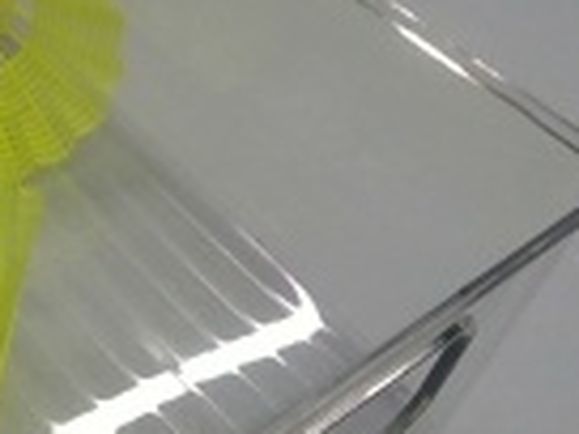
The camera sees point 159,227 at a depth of 22.9 centimetres.
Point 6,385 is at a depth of 18.6 centimetres.
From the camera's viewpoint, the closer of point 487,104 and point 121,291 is point 487,104.
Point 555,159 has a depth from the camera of 17.0 centimetres.
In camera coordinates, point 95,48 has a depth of 22.1 centimetres.
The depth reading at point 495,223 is 26.1 centimetres.
